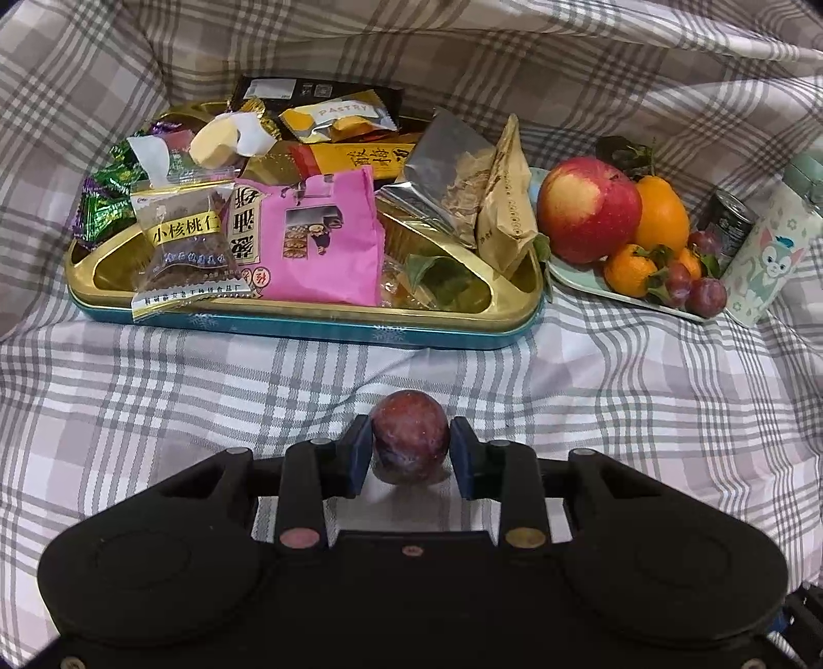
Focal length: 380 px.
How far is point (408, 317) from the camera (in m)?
0.191
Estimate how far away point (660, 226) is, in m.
0.246
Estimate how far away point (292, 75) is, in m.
0.254
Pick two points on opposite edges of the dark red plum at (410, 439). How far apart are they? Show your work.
Actual size ~ 3.7 cm
Edges: (407, 389), (414, 484)
Apparent size = sqrt((414 - 407)**2 + (484 - 389)**2) = 95 px
